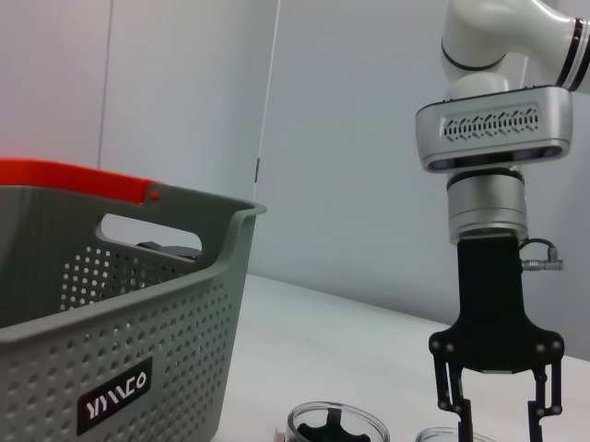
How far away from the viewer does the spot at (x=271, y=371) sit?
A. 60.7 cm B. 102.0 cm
A.
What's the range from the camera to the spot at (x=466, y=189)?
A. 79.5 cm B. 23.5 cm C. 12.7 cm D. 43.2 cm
D.
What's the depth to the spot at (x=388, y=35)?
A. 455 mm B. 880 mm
B.
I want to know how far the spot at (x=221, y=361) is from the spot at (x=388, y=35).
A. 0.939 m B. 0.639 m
B.
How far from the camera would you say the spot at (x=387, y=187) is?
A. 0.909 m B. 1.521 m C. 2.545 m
A.
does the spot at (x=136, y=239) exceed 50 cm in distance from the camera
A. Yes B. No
A.
